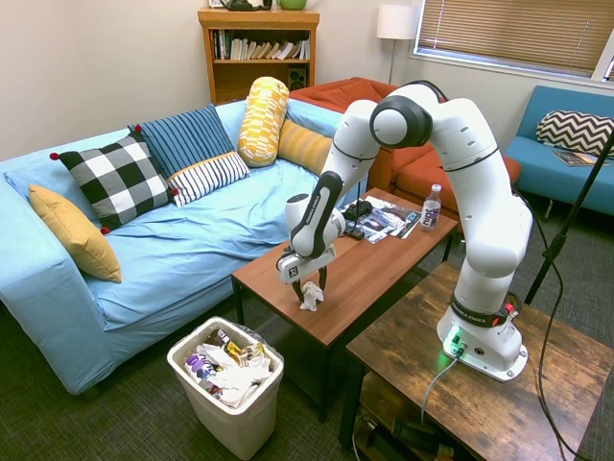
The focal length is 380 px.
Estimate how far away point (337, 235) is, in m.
1.040
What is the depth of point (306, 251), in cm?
98.5
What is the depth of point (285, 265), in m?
1.121
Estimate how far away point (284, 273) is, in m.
1.128
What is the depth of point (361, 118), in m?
0.831
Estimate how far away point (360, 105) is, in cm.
83.7
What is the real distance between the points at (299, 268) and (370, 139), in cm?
47.1
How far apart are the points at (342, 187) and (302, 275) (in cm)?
37.5
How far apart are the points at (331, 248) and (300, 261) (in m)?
0.113
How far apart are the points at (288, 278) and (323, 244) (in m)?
0.222
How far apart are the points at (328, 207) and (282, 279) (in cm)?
32.2
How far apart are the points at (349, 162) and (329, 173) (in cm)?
5.3
